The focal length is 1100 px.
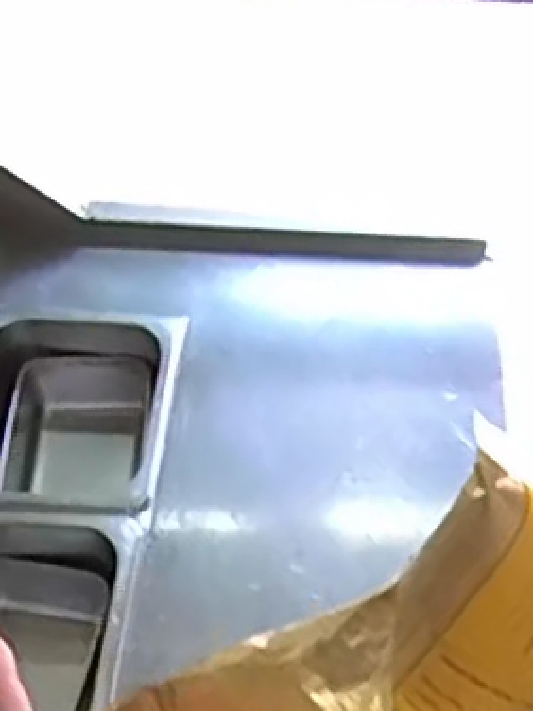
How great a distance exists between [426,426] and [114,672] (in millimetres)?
274

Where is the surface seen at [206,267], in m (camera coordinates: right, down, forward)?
(-0.050, -0.075, 0.944)

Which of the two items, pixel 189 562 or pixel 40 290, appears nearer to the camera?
pixel 189 562

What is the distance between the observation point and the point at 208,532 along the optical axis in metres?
0.790

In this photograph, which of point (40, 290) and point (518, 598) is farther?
point (40, 290)

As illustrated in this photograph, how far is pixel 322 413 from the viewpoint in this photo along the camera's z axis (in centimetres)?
85.2

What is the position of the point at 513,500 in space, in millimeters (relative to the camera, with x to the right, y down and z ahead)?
(89, 51, 403)

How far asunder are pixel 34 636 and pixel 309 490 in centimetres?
22.8

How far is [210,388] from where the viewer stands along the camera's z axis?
2.862ft

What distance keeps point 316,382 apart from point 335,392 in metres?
0.018

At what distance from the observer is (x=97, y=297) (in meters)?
0.926

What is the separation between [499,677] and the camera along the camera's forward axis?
0.426m

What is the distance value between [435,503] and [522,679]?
0.400 m

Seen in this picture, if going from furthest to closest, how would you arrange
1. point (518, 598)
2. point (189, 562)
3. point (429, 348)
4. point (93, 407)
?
point (93, 407) → point (429, 348) → point (189, 562) → point (518, 598)

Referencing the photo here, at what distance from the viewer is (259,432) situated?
842mm

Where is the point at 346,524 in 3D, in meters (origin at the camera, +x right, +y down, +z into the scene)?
(0.058, 0.118, 0.811)

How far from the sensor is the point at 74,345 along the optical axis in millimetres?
915

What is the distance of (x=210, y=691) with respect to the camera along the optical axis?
1.636 ft

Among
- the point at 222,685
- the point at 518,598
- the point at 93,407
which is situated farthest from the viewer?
the point at 93,407

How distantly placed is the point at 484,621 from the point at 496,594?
0.011m

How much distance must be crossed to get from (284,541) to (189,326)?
20.3 centimetres

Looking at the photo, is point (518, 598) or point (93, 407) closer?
point (518, 598)

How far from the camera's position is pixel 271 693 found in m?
0.479
